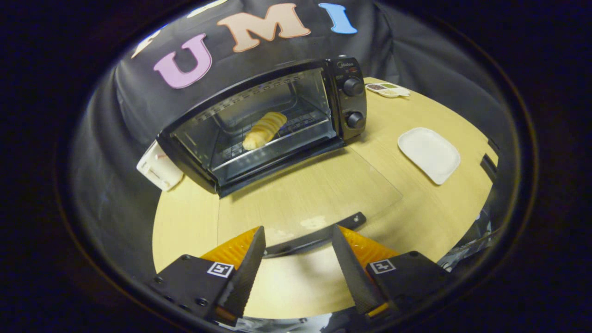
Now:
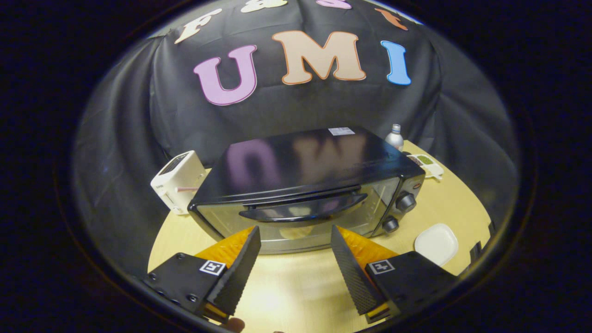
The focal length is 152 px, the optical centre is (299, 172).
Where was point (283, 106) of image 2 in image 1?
[239, 70]
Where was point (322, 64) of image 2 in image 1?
[266, 31]
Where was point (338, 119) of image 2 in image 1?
hidden
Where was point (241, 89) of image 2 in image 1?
[199, 67]
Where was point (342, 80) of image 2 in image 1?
[289, 38]
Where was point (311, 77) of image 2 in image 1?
[259, 41]
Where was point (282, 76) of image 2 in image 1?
[233, 47]
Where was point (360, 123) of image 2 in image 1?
hidden
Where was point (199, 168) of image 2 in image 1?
hidden
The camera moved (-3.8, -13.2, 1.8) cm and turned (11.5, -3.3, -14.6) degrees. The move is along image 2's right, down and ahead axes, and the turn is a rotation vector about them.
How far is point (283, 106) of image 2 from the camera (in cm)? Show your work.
In image 1: (239, 70)
Lens distortion: too large to triangulate
Depth by eye ~ 52.5 cm
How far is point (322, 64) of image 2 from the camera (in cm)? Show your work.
In image 1: (266, 31)
Lens distortion: too large to triangulate
Depth by eye ~ 42.0 cm
